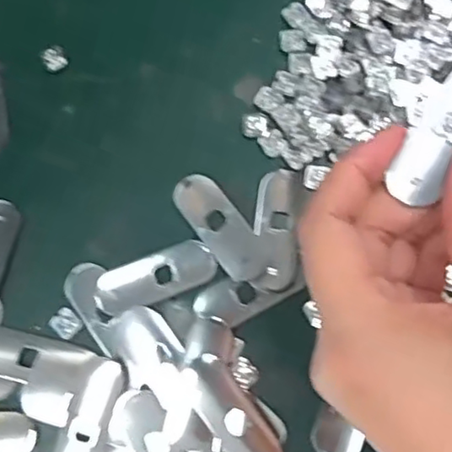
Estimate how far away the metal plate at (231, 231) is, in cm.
25.8
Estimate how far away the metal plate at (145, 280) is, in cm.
25.3
